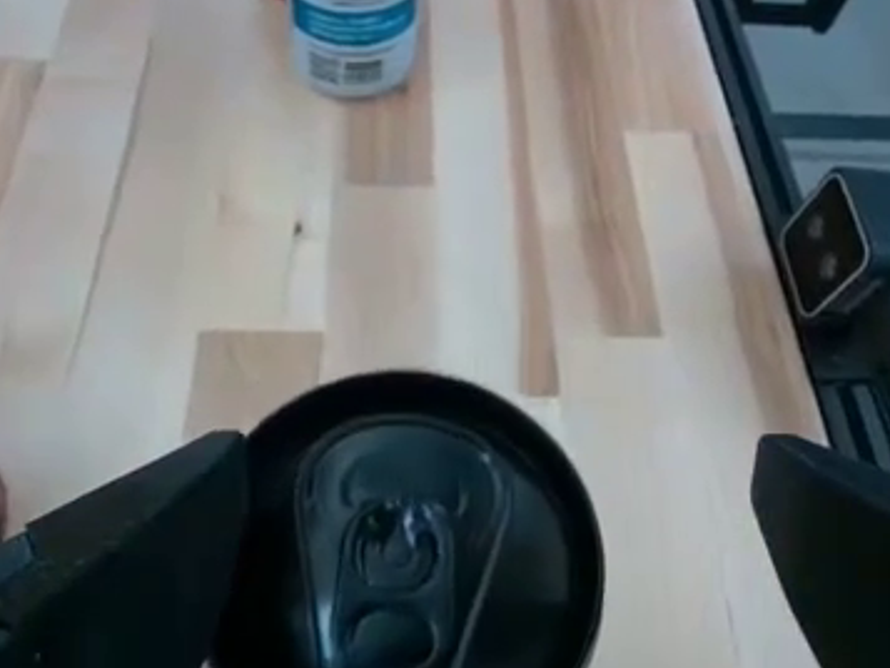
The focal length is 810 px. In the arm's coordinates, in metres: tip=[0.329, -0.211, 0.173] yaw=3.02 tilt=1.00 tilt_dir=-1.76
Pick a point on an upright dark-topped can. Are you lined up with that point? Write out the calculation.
Upright dark-topped can: pixel (417, 567)
Going straight down, the gripper lands at: (480, 527)
Error right in the picture: about -0.009 m
Error up in the picture: about -0.006 m
Picture right, in the arm's axes = (cos(yaw), sin(yaw)) = (cos(3.02), sin(3.02)) = (-0.993, 0.121)
Picture up, in the arm's axes = (-sin(yaw), cos(yaw)) = (-0.121, -0.993)
Move = error right * picture right + error up * picture up = -0.009 * (-0.993, 0.121) + (-0.006) * (-0.121, -0.993) = (0.010, 0.005) m
Goal = tip + move = (0.329, -0.211) + (0.010, 0.005) = (0.339, -0.206) m
Distance to move = sqrt(0.010^2 + 0.005^2) = 0.011 m
Lined up (within 0.02 m)? 0.011 < 0.02, so yes
